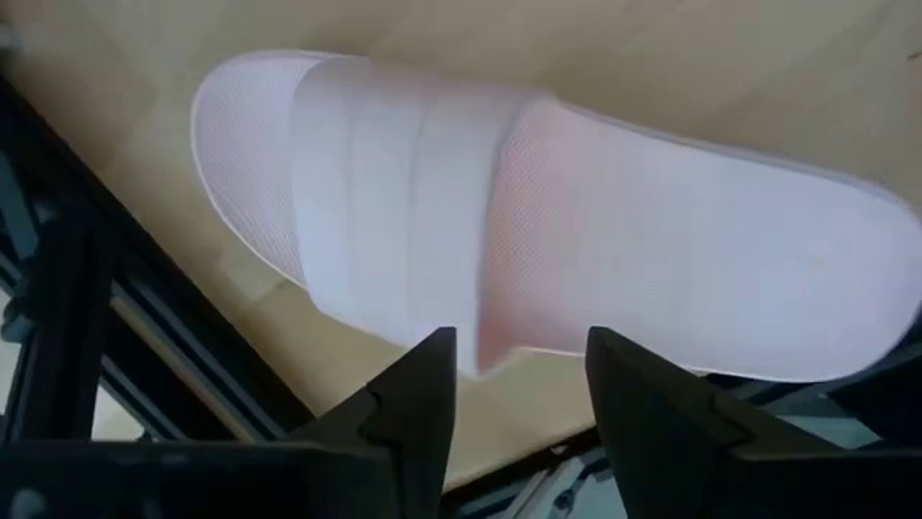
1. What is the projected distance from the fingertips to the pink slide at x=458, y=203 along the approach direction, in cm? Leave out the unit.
3.6
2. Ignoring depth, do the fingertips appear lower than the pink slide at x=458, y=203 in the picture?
yes
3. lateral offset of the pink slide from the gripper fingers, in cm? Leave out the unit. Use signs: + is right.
-1.2
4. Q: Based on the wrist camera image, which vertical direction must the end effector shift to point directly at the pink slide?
up
